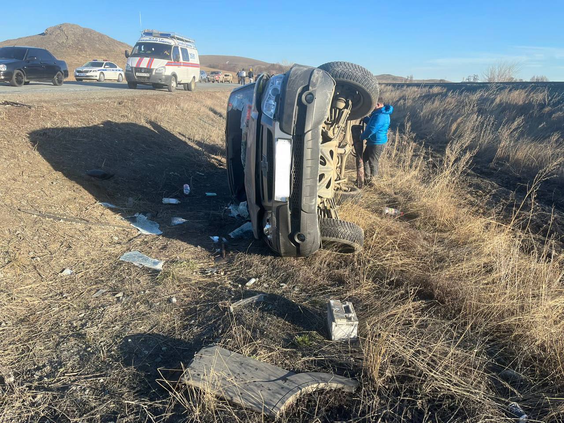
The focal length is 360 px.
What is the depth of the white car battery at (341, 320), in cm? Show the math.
Endpoints: (338, 299), (338, 341)
True span ≈ 31.2 cm
Span in pixels = 341 − 299 = 42 px
Depth = focal length × true span ÷ span in pixels = 360 × 31.2 ÷ 42 = 267.4 cm
